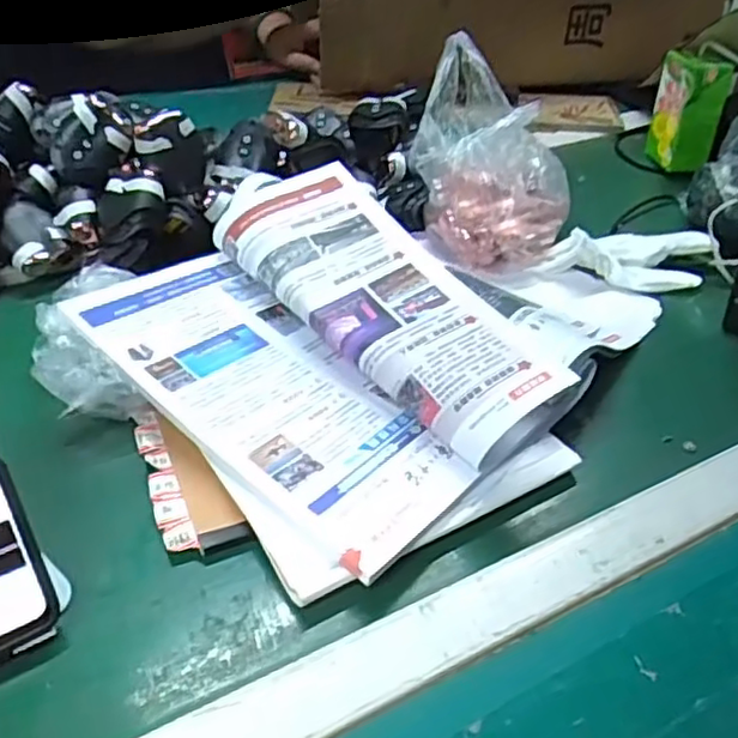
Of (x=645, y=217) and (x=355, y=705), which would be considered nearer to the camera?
(x=355, y=705)

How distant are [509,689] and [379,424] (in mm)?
173

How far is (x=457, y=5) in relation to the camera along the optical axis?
0.851m

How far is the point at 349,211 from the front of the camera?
56.9 cm

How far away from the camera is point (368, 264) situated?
531mm

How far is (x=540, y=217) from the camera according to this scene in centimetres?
64.7

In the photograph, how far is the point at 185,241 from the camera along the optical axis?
62.8cm

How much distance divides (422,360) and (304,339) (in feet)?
0.351

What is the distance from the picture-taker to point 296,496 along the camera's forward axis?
1.403 feet

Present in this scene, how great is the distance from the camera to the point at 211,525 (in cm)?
42.8

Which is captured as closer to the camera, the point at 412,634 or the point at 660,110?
the point at 412,634

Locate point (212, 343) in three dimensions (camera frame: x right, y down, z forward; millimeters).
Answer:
(-105, -17, 518)

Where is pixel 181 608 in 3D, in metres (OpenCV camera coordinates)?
(-0.097, 0.124, 0.399)

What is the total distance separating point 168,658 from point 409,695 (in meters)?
0.119

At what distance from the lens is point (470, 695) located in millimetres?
360

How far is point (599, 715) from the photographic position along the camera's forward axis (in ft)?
1.156

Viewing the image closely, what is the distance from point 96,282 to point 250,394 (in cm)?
15.1

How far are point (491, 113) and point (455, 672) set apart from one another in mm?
529

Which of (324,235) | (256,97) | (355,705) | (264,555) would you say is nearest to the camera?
(355,705)

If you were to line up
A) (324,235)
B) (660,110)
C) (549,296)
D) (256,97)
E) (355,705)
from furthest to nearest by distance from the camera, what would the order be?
(256,97) > (660,110) > (549,296) > (324,235) > (355,705)

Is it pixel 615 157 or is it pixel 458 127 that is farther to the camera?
pixel 615 157

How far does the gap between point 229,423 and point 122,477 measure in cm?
7.2

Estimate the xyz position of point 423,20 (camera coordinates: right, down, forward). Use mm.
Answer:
(60, -385, 852)
